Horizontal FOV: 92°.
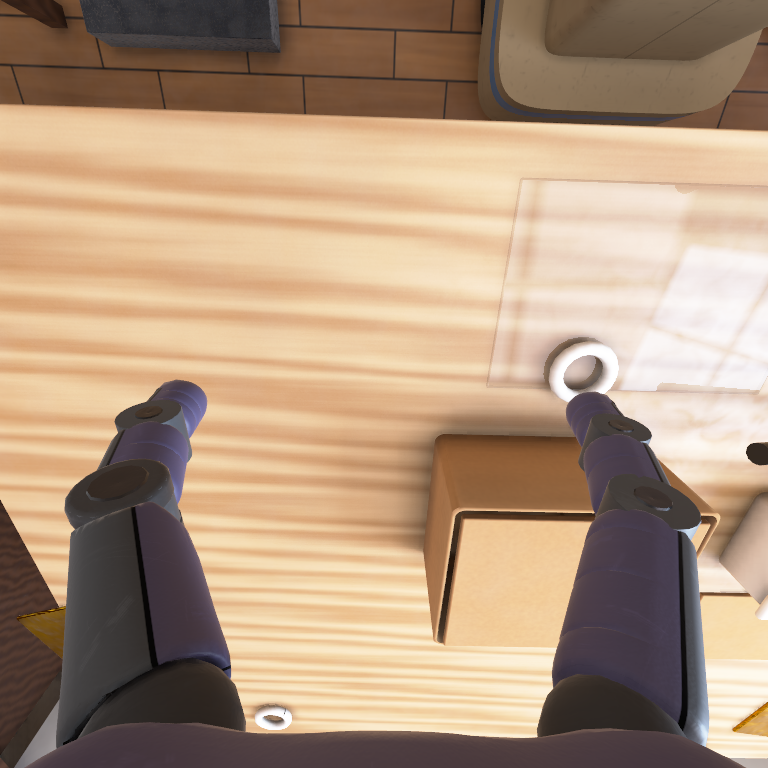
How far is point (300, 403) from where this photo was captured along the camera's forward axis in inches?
16.17

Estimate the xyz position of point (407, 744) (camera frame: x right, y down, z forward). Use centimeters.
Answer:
(0.2, 3.7, 3.8)

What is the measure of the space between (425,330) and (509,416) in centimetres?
14.3

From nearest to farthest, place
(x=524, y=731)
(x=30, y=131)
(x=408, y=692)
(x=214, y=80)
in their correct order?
(x=30, y=131), (x=408, y=692), (x=524, y=731), (x=214, y=80)

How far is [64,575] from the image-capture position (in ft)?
1.747

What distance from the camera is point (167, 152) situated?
0.308 m

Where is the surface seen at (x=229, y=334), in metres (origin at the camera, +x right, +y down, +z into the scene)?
(-0.158, -0.051, 0.376)

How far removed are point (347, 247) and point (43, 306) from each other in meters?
0.309

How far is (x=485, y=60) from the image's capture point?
80.9 cm

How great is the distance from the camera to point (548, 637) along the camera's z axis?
1.272ft

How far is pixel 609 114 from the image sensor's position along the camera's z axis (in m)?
0.779

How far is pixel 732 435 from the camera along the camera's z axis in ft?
1.408

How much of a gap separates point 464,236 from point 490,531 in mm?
267

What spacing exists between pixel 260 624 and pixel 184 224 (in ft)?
1.911

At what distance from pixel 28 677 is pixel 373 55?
2.343 m

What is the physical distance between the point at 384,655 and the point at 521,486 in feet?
1.543

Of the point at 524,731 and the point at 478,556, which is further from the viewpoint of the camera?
the point at 524,731

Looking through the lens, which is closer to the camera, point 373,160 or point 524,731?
point 373,160

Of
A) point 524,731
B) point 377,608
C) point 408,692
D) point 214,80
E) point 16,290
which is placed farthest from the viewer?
point 214,80

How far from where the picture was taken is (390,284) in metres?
0.354

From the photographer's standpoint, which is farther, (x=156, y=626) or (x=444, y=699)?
(x=444, y=699)

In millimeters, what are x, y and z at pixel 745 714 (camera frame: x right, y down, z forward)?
(692, 632, 702)

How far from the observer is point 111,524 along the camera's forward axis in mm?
69
